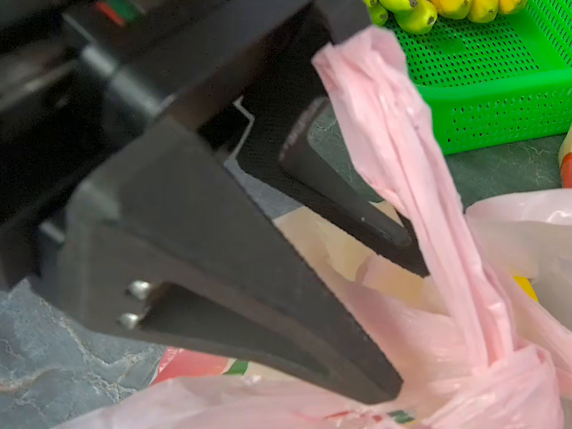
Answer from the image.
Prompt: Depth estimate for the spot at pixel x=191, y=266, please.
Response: It's roughly 8.0 centimeters from the lens.

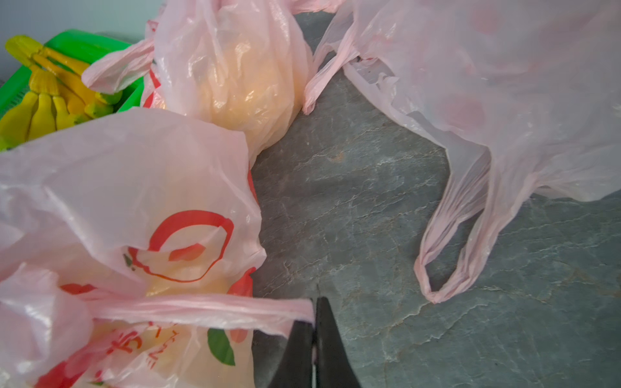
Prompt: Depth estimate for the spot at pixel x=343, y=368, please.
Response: It's roughly 6.7 centimeters from the lens.

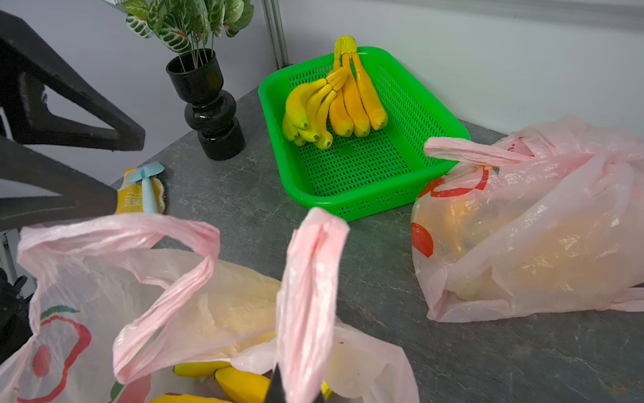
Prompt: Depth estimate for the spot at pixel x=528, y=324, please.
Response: It's roughly 36.8 centimeters from the lens.

